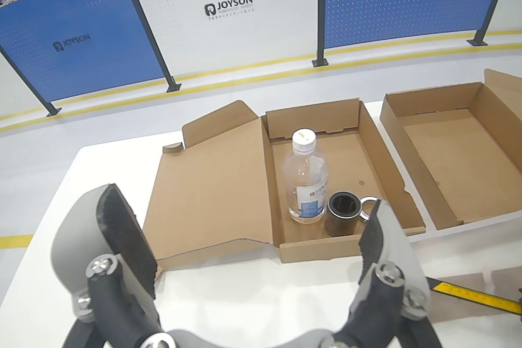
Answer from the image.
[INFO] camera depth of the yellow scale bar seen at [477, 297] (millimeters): 309
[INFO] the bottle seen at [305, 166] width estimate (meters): 0.062
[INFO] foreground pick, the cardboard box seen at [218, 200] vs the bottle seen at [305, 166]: bottle
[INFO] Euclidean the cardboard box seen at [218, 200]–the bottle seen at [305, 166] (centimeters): 18.8
